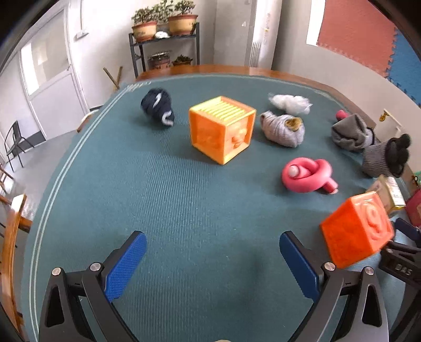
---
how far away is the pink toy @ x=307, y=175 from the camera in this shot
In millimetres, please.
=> The pink toy @ x=307, y=175 sits about 144 millimeters away.
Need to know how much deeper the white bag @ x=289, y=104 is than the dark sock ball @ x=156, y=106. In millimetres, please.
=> I'd say 35 millimeters.
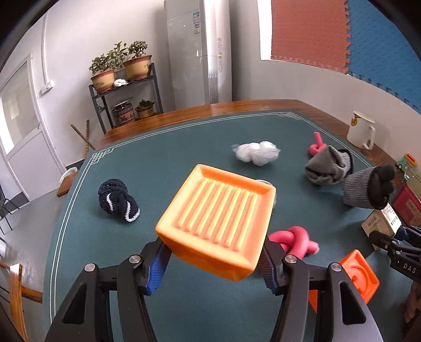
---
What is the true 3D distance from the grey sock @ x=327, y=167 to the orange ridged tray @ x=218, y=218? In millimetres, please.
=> Straight line: 222 millimeters.
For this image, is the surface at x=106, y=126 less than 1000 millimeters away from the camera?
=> No
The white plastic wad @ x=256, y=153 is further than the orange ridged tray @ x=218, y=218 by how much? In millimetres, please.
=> Approximately 179 millimeters.
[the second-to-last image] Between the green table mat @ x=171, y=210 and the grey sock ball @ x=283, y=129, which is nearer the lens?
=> Going with the green table mat.
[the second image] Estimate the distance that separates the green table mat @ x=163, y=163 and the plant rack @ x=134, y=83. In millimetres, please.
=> About 1186 millimeters apart.
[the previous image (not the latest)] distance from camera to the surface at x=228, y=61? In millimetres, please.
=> The surface at x=228, y=61 sits about 1067 millimeters away.
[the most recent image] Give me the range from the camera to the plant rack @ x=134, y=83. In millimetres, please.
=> Roughly 1022 millimeters.
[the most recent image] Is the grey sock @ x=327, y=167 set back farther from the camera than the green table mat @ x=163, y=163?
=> No
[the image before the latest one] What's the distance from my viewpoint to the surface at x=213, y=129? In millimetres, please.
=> Approximately 153 millimeters.
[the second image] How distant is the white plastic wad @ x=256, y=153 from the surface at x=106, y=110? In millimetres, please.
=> About 1645 millimeters.
